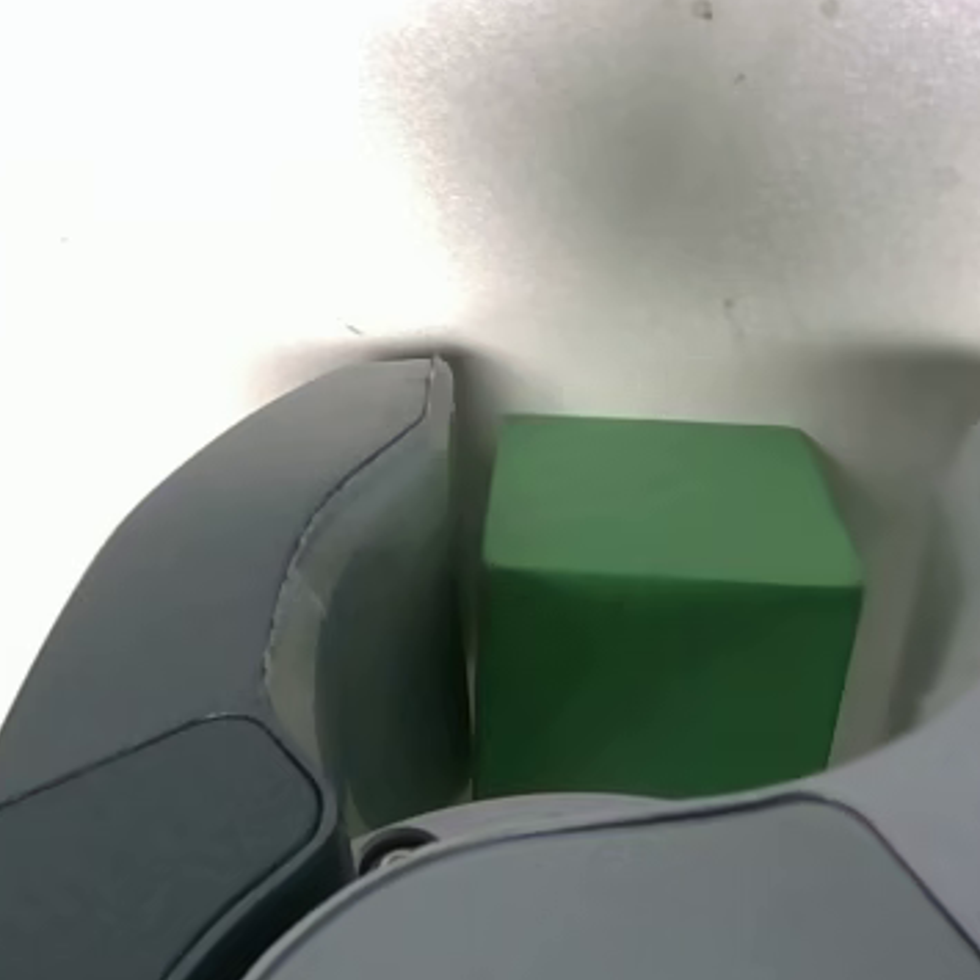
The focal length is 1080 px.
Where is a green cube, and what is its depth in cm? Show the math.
Pixel: (666, 603)
Endpoints: (481, 604), (859, 620)
Size in the image = √((859 - 481)² + (620 - 604)²) = 378 px
Actual size ≈ 3.8 cm
Depth = focal length × actual size / size in the image = 1080 × 3.8 / 378 = 10.9 cm
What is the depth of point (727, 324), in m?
0.137
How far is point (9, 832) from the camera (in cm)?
6.9
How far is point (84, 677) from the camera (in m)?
0.080
